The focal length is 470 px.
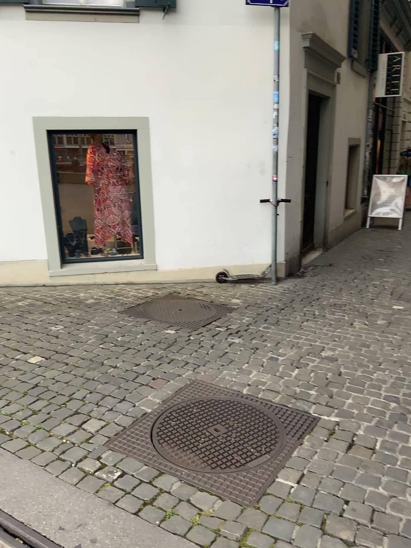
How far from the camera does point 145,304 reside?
460cm

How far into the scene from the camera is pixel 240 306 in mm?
4623

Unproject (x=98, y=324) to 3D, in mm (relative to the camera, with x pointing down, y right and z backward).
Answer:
(418, -882, -3920)

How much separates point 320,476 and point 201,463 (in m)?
0.52

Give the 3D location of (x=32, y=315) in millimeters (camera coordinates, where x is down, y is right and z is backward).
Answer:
(365, -1517, -4152)

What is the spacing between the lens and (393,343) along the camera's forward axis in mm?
3623

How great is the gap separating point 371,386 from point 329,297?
2030 mm

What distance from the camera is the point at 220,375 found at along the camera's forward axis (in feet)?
9.92

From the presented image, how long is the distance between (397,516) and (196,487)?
0.78 m

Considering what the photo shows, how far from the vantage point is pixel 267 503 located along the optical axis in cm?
187

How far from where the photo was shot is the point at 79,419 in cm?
249

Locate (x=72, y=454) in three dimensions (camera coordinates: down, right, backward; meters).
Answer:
(0.83, -0.61, -2.19)

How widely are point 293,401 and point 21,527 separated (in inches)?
59.8

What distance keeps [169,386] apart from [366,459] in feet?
3.94

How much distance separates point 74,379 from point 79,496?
1.10m

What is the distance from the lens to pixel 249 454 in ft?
7.16

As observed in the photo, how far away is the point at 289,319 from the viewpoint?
4.16m

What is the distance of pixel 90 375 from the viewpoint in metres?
2.98
